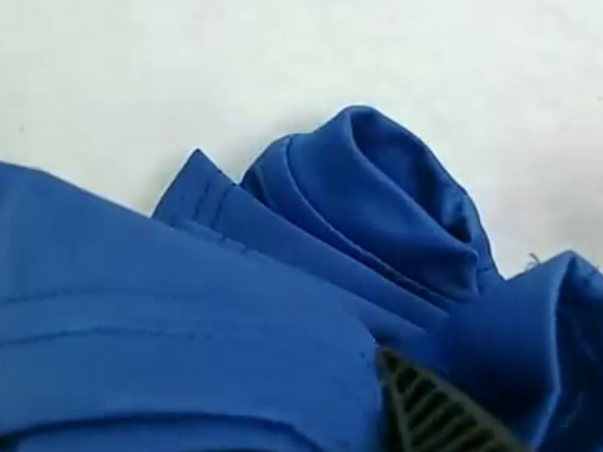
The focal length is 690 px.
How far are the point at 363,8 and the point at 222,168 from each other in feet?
0.194

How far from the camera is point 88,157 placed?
0.211m

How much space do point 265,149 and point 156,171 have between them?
4.2 cm

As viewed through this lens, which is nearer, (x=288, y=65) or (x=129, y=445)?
(x=129, y=445)

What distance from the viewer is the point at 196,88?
0.665 ft

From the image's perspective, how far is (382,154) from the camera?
7.14 inches

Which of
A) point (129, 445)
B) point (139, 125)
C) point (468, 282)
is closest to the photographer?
point (129, 445)

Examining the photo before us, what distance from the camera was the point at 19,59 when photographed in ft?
0.699

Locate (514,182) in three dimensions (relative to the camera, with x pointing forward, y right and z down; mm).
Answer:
(186, 58, -12)

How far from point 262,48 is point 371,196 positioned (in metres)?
0.057

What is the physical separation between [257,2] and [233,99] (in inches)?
1.06

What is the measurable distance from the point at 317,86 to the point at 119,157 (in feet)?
0.202

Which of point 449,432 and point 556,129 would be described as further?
point 556,129

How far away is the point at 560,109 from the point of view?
7.17 inches

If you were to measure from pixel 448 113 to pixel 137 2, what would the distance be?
0.301 feet

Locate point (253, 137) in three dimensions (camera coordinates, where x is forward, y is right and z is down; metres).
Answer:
(0.201, -0.013, -0.025)

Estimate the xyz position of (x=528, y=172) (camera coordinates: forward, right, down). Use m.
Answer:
(0.185, 0.062, -0.015)

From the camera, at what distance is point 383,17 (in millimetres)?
190

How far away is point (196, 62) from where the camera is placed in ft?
0.662

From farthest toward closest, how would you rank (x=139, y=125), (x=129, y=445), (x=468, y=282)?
(x=139, y=125) → (x=468, y=282) → (x=129, y=445)

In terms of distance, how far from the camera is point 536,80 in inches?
7.20

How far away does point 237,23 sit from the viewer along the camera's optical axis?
198mm

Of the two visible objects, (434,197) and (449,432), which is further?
(434,197)
